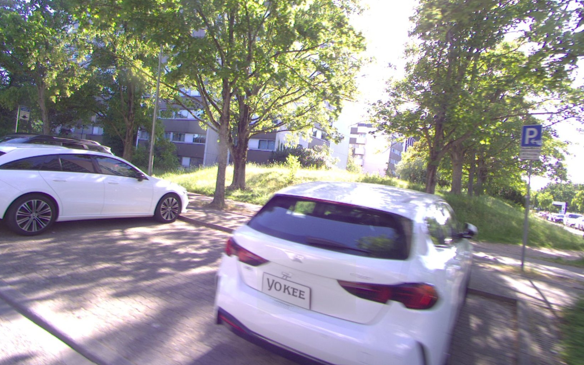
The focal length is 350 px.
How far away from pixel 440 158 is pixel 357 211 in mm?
11197

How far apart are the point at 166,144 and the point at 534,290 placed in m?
25.4

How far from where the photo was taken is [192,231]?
24.5 feet

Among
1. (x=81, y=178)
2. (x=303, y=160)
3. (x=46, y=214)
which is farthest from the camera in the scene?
(x=303, y=160)

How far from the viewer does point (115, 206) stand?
22.5 feet

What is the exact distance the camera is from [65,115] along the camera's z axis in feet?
86.1

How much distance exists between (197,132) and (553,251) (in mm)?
38979

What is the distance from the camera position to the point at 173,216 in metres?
8.13

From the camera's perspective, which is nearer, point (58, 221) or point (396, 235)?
point (396, 235)

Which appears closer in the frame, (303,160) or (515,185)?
(303,160)

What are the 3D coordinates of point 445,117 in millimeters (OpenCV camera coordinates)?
(5252, -2139, 12074)

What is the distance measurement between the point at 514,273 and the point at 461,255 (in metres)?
4.74

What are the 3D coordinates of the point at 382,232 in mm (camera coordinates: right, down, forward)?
(617, 330, 2401)

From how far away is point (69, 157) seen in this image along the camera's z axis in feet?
20.3

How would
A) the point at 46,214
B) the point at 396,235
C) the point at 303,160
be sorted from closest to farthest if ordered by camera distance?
the point at 396,235, the point at 46,214, the point at 303,160

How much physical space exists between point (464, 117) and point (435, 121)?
99 centimetres

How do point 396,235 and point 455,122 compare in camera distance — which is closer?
point 396,235

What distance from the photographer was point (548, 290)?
19.1 ft

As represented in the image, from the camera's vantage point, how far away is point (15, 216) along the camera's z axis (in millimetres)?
5387

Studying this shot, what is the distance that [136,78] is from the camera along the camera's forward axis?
21.7 m

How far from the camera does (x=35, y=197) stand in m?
5.62

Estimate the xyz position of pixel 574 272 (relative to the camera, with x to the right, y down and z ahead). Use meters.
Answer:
(6.50, 2.01, 8.16)

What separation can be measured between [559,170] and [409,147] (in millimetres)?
14682
